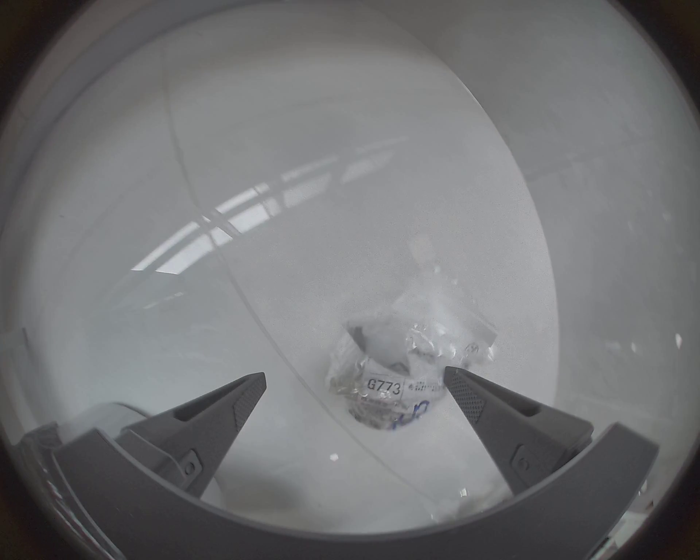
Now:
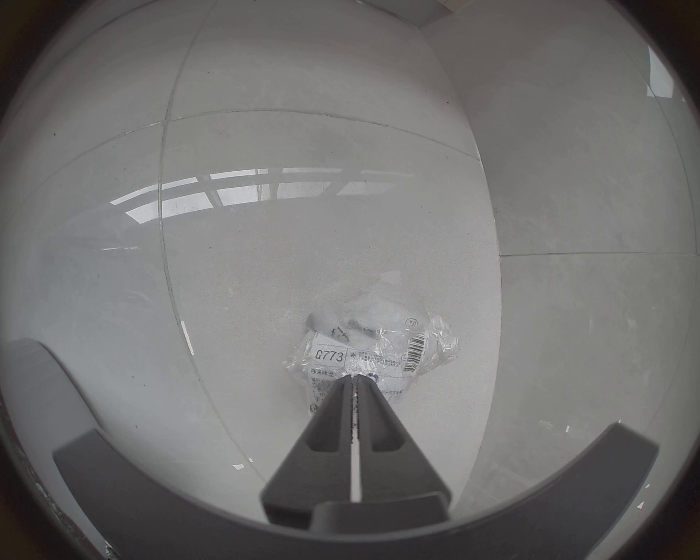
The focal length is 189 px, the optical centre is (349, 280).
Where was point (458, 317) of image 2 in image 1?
[505, 248]
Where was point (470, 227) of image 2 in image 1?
[486, 159]
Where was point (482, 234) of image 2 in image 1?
[500, 163]
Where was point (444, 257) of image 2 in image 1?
[474, 193]
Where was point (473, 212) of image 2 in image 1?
[483, 144]
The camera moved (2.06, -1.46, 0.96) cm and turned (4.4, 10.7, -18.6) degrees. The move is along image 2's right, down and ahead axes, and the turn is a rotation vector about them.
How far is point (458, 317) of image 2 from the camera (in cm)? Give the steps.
Same point in image 1: (505, 248)
Lens distortion: too large to triangulate
Depth ~ 25.0 cm
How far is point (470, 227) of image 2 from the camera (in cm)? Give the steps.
Same point in image 1: (486, 159)
Lens distortion: too large to triangulate
Depth ~ 25.9 cm
